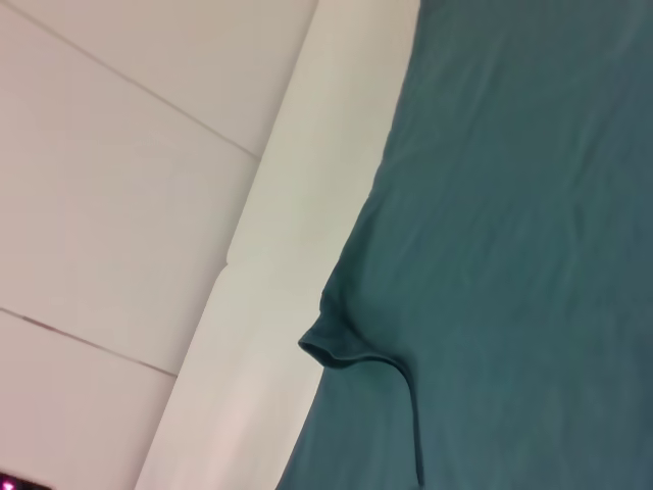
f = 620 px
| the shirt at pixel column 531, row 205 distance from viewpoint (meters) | 0.455 |
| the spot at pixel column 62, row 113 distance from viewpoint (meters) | 0.900 |
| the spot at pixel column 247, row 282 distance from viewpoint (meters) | 0.853 |
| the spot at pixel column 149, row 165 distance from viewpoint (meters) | 0.956 |
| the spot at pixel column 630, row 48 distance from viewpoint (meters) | 0.444 |
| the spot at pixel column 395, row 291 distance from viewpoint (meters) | 0.544 |
